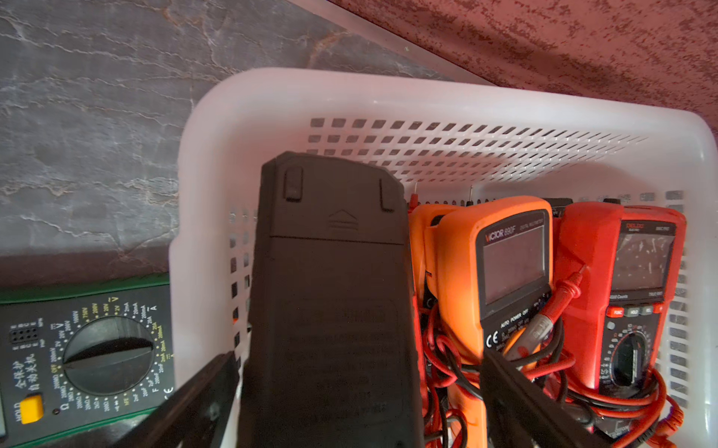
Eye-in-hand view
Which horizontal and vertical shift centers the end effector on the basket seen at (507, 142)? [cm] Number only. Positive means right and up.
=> [+10.0, +5.7]
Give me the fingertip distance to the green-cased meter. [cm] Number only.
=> 16.9
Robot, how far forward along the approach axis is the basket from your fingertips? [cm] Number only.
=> 10.9
